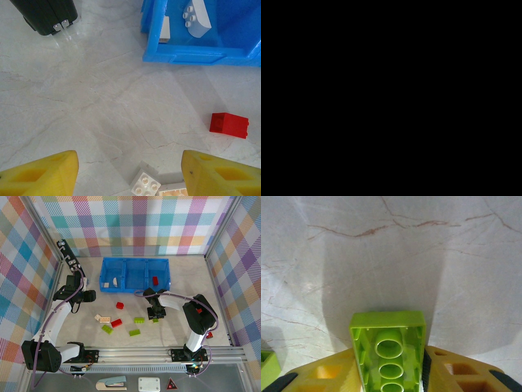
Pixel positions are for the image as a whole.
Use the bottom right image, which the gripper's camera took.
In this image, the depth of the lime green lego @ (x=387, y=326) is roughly 66 millimeters.
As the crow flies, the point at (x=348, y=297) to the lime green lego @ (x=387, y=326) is 23 millimeters.
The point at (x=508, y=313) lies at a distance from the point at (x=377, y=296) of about 65 millimeters.
